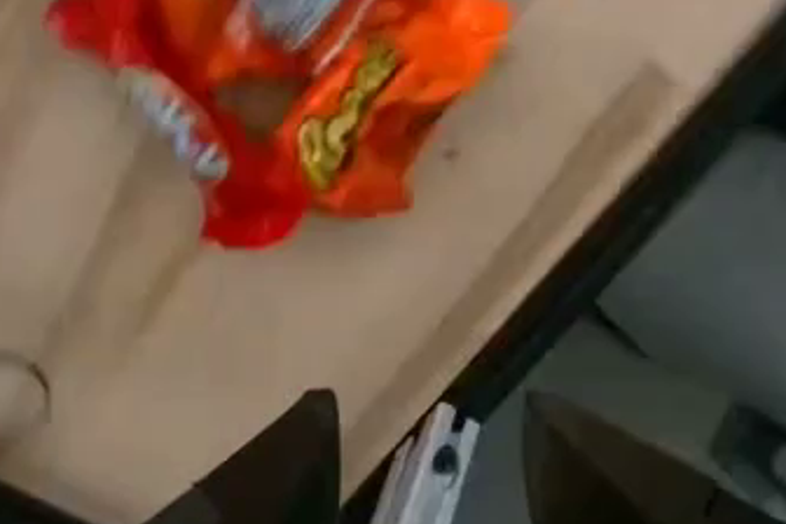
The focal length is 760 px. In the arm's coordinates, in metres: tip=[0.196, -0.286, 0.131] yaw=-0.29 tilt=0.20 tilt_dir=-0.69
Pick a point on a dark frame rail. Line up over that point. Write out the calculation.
Dark frame rail: pixel (625, 230)
Where the gripper would land: (326, 191)
Error right in the picture ≈ 0.104 m
Error up in the picture ≈ -0.025 m
Picture right, in the arm's axes = (cos(yaw), sin(yaw)) = (cos(-0.29), sin(-0.29)) = (0.958, -0.286)
Picture up, in the arm's axes = (-sin(yaw), cos(yaw)) = (0.286, 0.958)
Move = error right · picture right + error up · picture up = 0.104 · (0.958, -0.286) + (-0.025) · (0.286, 0.958) = (0.092, -0.054) m
Goal = tip + move = (0.196, -0.286) + (0.092, -0.054) = (0.288, -0.340) m
Distance to move = √(0.092² + (-0.054)²) = 0.107 m
Lined up already (within 0.02 m)? 0.107 ≥ 0.02, so no
